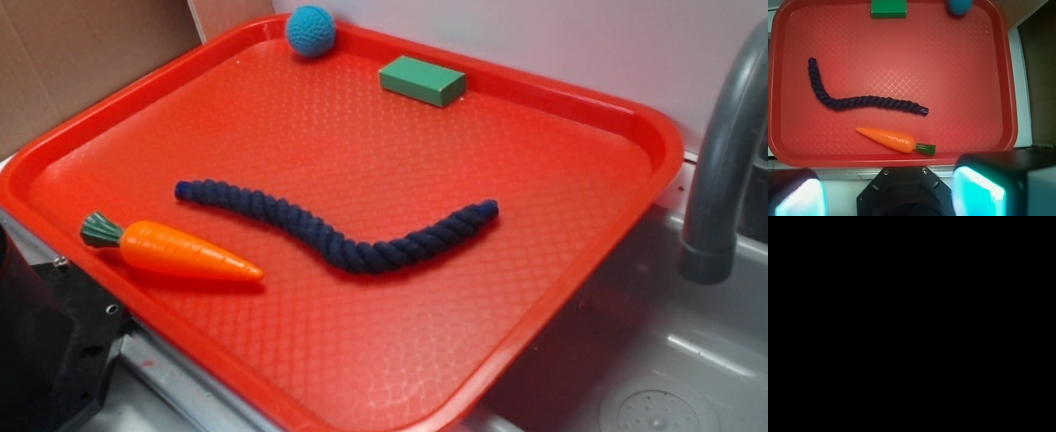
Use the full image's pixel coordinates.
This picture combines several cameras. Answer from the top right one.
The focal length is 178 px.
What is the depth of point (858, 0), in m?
0.304
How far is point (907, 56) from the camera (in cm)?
30.3
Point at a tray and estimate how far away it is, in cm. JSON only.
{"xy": [888, 153], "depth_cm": 28.5}
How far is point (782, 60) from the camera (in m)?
0.295
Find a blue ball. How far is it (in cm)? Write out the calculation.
Location: (959, 0)
Endpoints: (947, 2), (972, 2)
Apparent span = 972 − 947 = 25 px
True span ≈ 4.2 cm
Distance = focal length × true span / apparent span = 178 × 4.2 / 25 = 29.9 cm
